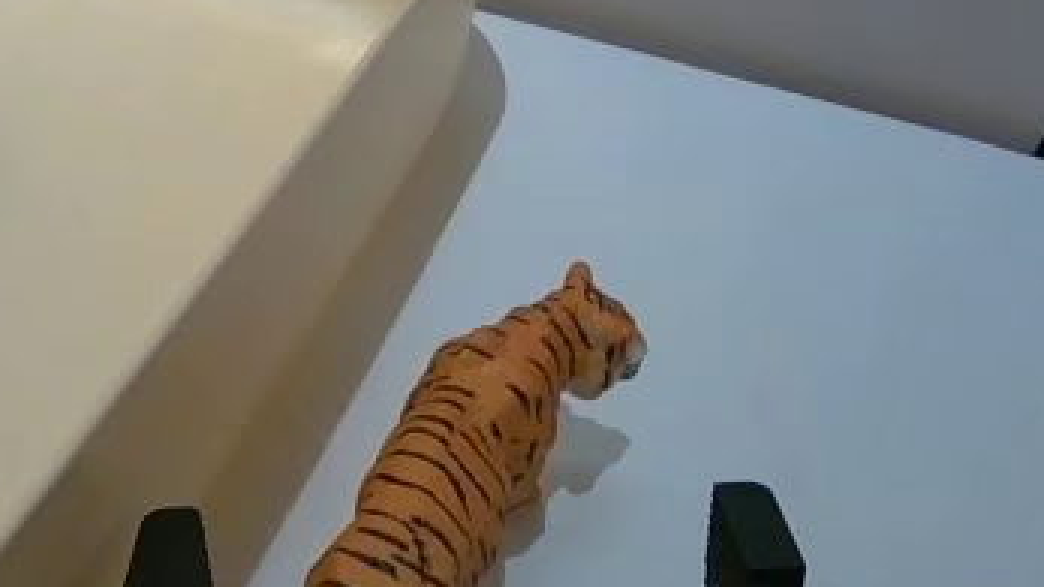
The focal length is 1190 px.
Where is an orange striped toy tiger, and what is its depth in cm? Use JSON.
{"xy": [464, 459], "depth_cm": 18.1}
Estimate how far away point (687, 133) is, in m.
0.327
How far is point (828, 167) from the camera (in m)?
0.324
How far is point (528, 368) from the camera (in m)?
0.194
